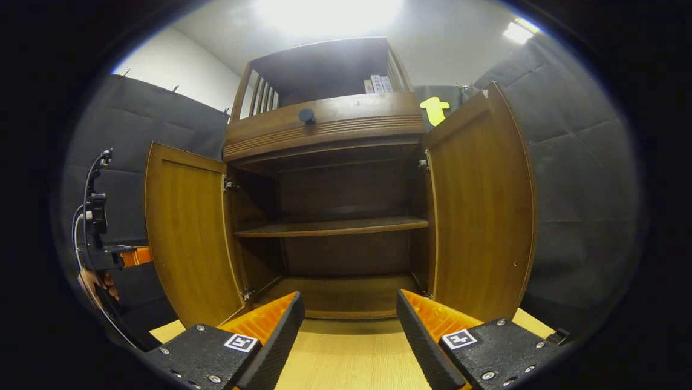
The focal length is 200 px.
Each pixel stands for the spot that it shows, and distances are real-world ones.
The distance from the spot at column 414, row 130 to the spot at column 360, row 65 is 52.9 cm.
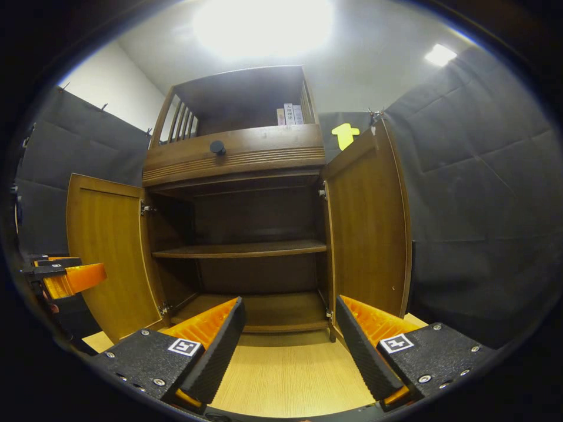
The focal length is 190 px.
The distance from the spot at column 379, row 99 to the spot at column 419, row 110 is 65.1 cm.
